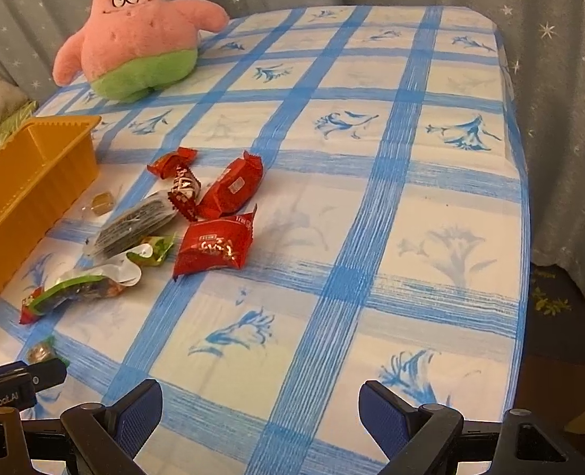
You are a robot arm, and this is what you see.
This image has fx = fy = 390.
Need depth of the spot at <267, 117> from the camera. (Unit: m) 0.395
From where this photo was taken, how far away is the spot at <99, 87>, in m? 0.478
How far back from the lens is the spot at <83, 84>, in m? 0.680
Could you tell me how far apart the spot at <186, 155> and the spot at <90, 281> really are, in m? 0.160
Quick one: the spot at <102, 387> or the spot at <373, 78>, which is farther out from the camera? spot at <373, 78>
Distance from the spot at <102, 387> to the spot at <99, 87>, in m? 0.420
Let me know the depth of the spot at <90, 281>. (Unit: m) 0.271
